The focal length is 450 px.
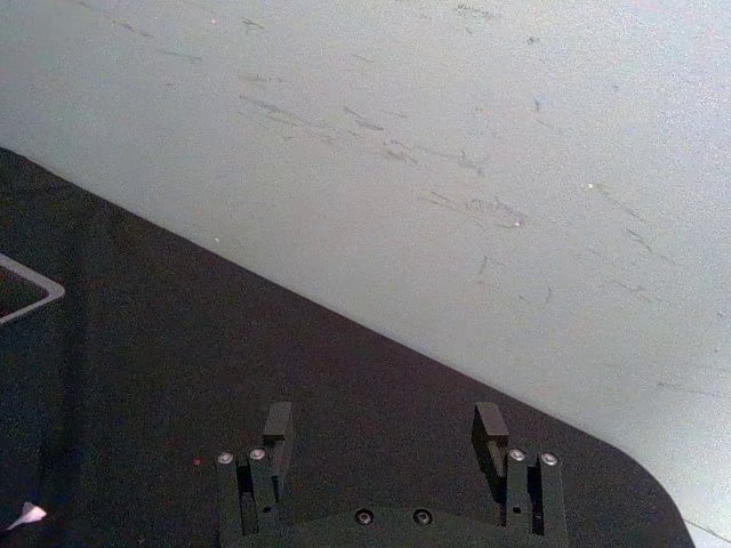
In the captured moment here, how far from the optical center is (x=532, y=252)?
0.390 meters

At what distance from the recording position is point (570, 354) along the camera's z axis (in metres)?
0.416

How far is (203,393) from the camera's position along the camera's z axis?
309mm

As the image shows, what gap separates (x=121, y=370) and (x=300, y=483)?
14.2cm

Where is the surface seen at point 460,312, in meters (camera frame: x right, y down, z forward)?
(0.094, 0.036, 0.431)

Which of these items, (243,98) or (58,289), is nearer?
(58,289)

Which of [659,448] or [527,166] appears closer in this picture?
[527,166]

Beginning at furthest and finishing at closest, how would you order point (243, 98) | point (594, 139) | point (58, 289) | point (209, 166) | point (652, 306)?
point (209, 166) > point (243, 98) > point (652, 306) > point (594, 139) > point (58, 289)

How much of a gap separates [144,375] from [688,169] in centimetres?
42.0

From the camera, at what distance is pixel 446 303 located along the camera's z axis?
1.415 feet

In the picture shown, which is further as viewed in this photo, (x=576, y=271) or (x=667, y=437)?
(x=667, y=437)

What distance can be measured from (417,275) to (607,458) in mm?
238

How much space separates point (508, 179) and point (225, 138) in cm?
26.6

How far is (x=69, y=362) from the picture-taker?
292 millimetres

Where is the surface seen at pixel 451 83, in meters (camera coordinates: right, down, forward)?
(0.071, -0.153, 0.359)

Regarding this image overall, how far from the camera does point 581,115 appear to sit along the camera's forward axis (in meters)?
0.341

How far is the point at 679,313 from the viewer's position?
37.4cm

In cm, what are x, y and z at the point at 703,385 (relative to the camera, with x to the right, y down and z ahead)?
(30.0, 9.8, 39.2)

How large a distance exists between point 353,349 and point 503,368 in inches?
6.01

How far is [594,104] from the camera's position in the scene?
1.101 ft

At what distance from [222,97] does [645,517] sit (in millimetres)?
513

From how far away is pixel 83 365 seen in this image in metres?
0.293

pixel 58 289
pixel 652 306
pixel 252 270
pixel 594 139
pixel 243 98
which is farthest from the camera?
pixel 252 270
